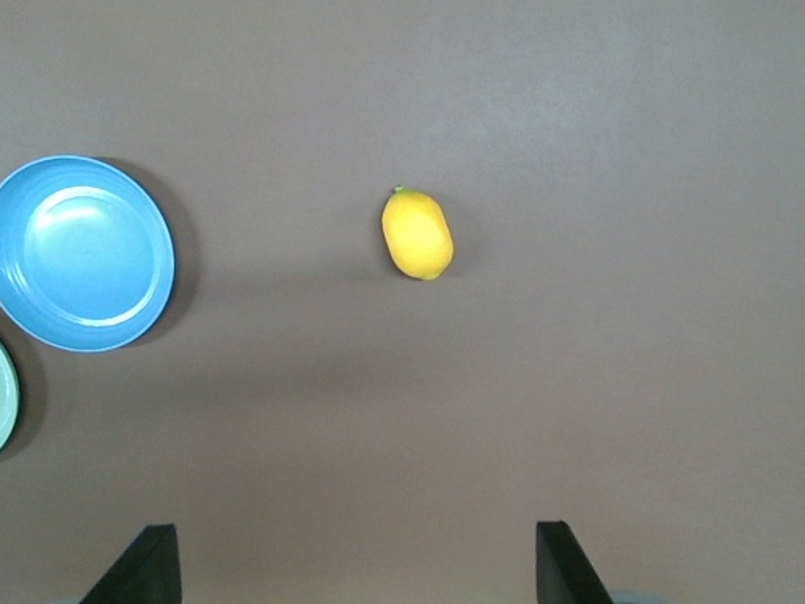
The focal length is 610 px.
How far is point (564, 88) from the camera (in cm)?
57.3
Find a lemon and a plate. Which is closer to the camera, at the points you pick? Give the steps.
Lemon: pixel (418, 236), depth ≈ 54.7 cm
Plate: pixel (76, 240), depth ≈ 61.7 cm
Comparison: 54.7 < 61.7
Closer: lemon
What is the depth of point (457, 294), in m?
0.62
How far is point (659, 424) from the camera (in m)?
0.64
